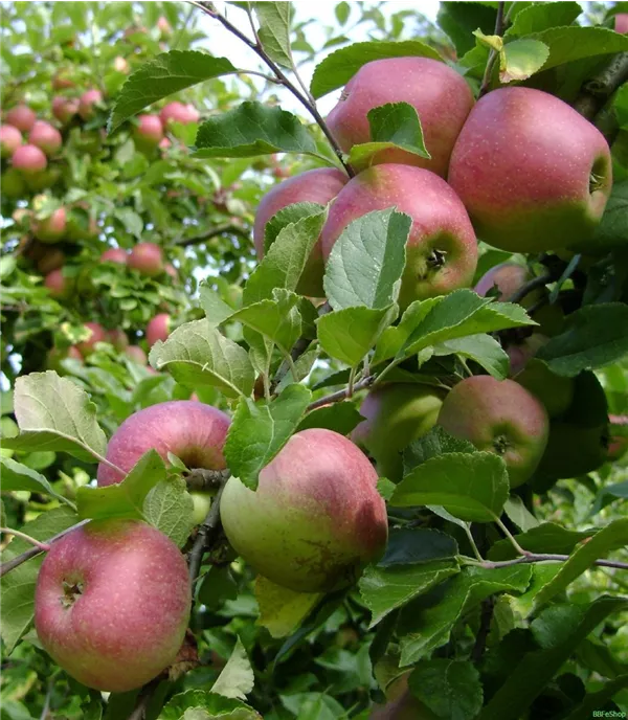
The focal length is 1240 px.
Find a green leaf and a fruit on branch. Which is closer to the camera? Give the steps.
Green leaf: pixel (359, 58), depth ≈ 63.5 cm
Fruit on branch: pixel (112, 603), depth ≈ 49.5 cm
Comparison: 49.5 < 63.5
Closer: fruit on branch
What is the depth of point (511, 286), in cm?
69.0
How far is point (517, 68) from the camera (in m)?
0.552
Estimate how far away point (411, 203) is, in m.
0.553
